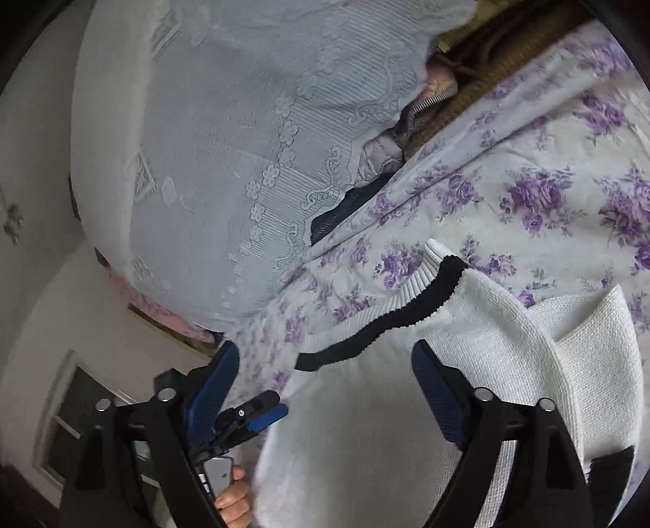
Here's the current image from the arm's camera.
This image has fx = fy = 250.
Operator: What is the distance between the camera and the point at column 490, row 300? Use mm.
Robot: 130 millimeters
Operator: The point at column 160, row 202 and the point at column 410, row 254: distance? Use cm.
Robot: 69.2 centimeters
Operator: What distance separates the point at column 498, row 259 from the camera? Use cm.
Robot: 15.1 centimeters
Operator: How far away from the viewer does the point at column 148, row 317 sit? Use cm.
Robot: 147.3 centimeters
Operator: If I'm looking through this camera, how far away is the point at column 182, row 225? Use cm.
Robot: 63.4 centimeters
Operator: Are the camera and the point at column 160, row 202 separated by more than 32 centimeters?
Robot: yes
